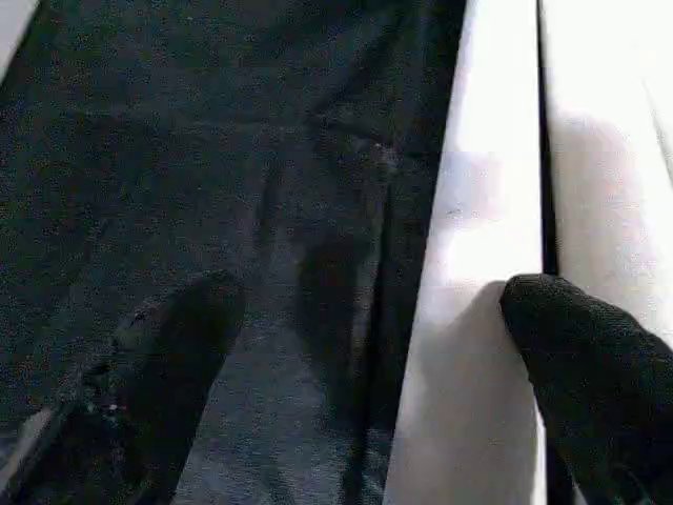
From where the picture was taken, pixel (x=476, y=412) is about 8.9 centimeters away.
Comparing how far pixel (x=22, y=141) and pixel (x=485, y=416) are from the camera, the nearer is pixel (x=485, y=416).
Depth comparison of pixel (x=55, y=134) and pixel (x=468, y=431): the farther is pixel (x=55, y=134).
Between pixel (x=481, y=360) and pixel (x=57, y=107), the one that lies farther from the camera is pixel (x=57, y=107).
